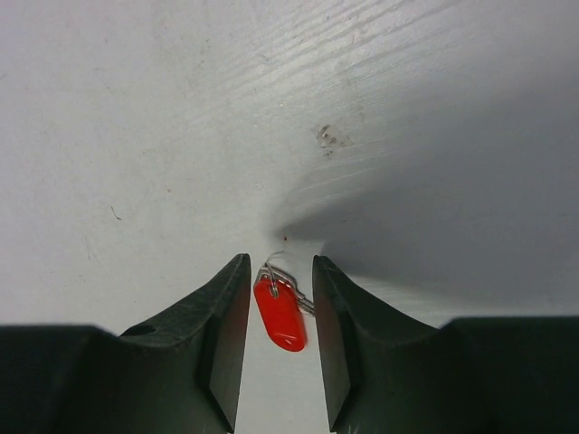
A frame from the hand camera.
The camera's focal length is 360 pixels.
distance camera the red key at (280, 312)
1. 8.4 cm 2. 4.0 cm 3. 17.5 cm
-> 3. 17.5 cm
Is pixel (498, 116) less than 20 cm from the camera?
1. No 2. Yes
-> 2. Yes
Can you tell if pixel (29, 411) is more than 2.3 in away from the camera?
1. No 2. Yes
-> 1. No
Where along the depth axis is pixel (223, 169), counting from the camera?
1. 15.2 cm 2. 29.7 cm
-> 1. 15.2 cm
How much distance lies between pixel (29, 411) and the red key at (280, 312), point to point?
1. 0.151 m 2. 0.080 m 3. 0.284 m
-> 1. 0.151 m
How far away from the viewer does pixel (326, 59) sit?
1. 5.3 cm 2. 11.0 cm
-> 2. 11.0 cm
